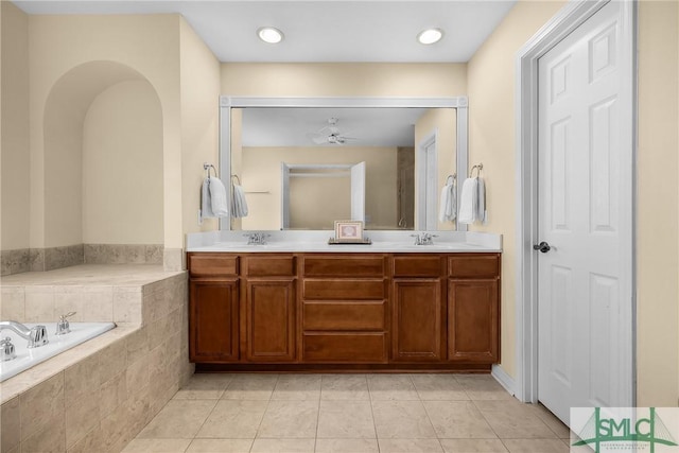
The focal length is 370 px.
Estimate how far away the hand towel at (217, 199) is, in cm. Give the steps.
Edge pixels: (216, 176), (220, 217)
True size ≈ 29.9 cm
Apparent size = √((220 - 216)² + (217 - 176)²) = 41 px
Depth = focal length · true size / apparent size = 370 · 29.9 / 41 = 269.8 cm
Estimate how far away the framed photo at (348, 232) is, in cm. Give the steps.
Edge pixels: (335, 230), (363, 230)
True size ≈ 22.9 cm
Apparent size = 363 - 335 = 28 px
Depth = focal length · true size / apparent size = 370 · 22.9 / 28 = 302.6 cm
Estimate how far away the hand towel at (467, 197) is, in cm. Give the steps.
Edge pixels: (470, 177), (467, 224)
True size ≈ 34.8 cm
Apparent size = √((470 - 467)² + (224 - 177)²) = 47 px
Depth = focal length · true size / apparent size = 370 · 34.8 / 47 = 274.0 cm
